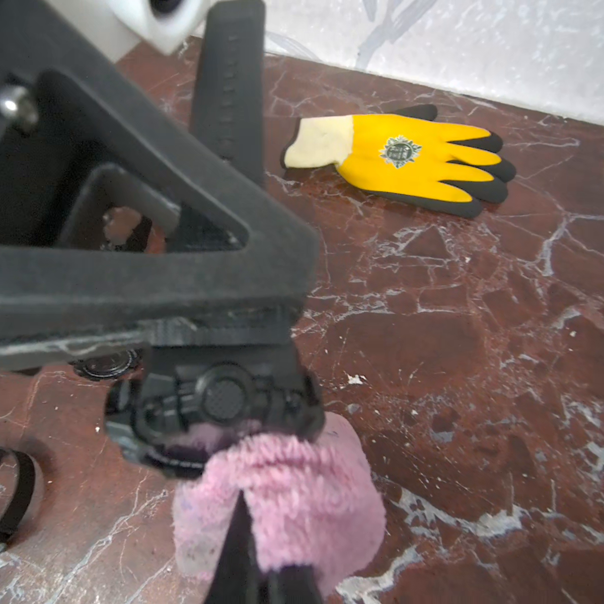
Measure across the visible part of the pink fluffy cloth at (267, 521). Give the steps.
Physical size ~ 5.2 cm
Edge pixels: (176, 550), (375, 488)
Size in pixels = sqrt((375 - 176)**2 + (550 - 488)**2) = 208 px
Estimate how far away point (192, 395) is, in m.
0.070
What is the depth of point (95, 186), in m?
0.089
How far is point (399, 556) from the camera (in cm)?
23.8
